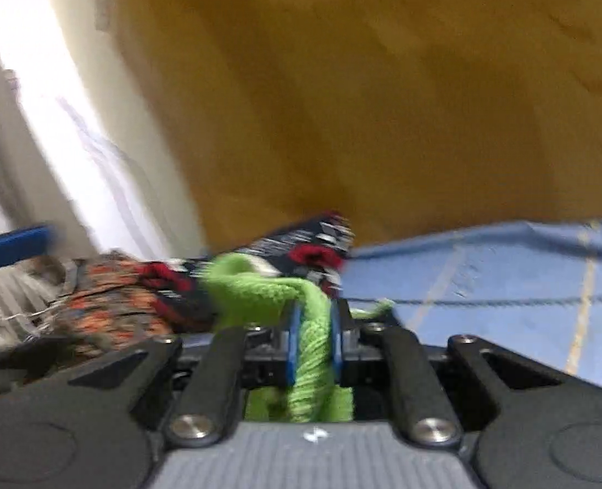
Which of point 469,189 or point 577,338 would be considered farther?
point 469,189

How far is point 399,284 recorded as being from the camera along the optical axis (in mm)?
488

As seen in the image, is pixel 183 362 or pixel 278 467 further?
pixel 183 362

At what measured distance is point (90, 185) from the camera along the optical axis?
0.894 metres

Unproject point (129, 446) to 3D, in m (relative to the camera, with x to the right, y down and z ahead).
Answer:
(-0.027, 0.031, 0.054)

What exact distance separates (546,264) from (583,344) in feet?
0.404

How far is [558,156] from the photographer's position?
331 mm

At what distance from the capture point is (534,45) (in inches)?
11.37

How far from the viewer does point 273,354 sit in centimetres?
10.1

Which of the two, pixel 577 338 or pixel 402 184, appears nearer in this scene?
pixel 577 338

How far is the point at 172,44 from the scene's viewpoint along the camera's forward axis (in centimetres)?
56.9

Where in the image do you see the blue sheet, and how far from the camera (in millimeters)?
(597, 299), 295 millimeters

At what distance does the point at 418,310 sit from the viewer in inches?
17.19

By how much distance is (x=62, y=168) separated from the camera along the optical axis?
84.2 cm

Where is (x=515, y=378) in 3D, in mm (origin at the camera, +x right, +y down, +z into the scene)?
(45, 29, 76)

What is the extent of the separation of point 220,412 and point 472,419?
0.157 ft

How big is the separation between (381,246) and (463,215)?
0.431 feet

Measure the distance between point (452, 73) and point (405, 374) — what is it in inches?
14.04
